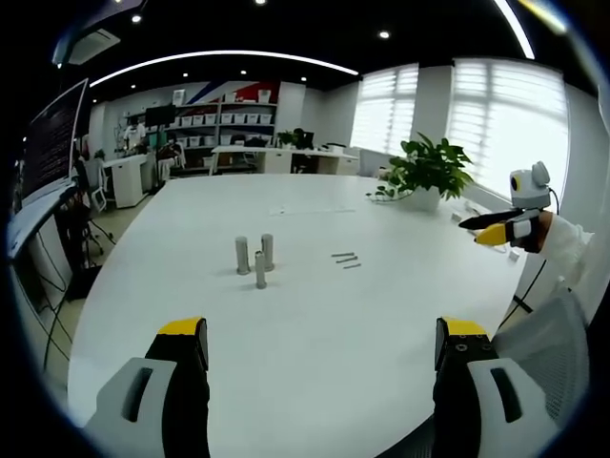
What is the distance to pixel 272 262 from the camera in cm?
34.9

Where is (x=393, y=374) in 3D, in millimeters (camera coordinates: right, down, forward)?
(92, 174, 190)

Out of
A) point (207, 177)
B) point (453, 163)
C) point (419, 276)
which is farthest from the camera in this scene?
point (207, 177)

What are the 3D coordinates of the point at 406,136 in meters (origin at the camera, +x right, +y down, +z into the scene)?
(1.427, -1.546, 2.774)

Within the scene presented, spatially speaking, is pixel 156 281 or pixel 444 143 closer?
pixel 156 281

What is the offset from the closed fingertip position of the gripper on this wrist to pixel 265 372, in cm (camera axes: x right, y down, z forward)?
(-6.3, 9.9, 6.6)

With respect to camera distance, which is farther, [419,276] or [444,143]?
[444,143]

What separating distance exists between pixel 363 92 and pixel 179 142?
15.013 feet

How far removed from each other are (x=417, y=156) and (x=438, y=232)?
0.415 m

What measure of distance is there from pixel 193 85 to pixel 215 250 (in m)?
5.968

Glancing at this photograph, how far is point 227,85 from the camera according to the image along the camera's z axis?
3.918m

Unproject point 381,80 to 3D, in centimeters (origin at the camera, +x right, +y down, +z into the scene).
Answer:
(125.0, -298.9, 299.1)

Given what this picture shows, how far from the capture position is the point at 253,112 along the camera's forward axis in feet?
14.127

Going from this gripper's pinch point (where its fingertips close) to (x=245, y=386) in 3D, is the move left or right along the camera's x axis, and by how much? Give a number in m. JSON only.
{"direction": "left", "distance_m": 0.082}

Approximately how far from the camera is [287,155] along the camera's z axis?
9.142 feet

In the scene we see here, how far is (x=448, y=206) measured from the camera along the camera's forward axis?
105.9 centimetres

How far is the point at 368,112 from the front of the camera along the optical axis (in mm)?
3499

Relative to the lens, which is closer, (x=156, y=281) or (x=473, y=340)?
(x=473, y=340)

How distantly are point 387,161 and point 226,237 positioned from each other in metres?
1.746

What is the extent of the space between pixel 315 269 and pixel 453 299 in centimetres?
28.9

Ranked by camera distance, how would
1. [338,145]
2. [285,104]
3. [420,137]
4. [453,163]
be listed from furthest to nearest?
[285,104] > [338,145] > [420,137] > [453,163]

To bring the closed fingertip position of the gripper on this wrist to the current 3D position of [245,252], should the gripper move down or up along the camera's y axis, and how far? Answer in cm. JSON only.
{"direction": "up", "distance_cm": 2.6}

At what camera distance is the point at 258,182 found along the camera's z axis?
35.27 inches

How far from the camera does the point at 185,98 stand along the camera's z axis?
360.1cm

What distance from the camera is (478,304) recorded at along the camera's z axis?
305 millimetres

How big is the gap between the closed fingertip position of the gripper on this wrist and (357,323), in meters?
0.175

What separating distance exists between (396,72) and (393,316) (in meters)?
4.086
